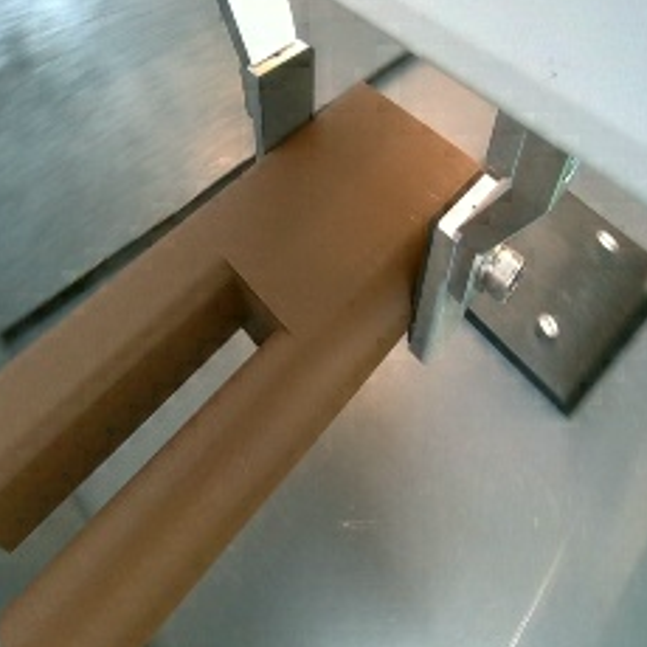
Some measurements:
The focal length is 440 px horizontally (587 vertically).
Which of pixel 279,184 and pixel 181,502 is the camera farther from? Pixel 279,184 is the more distant one.
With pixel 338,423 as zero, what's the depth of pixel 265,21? Something like -0.084 m.
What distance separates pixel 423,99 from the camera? Depth: 0.357 m.
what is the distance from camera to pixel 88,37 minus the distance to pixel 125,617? Depth difference is 0.157 m.
